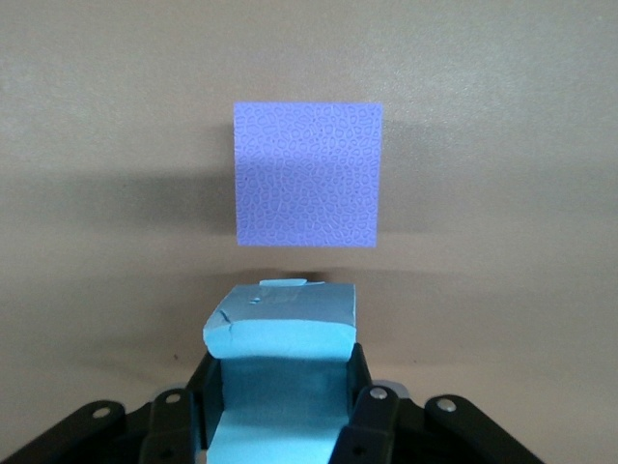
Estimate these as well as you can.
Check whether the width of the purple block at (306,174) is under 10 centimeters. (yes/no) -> Yes
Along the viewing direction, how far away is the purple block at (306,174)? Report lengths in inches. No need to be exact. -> 6 inches
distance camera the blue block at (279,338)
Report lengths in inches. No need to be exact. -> 6 inches
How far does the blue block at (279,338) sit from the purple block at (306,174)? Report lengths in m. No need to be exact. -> 0.06 meters
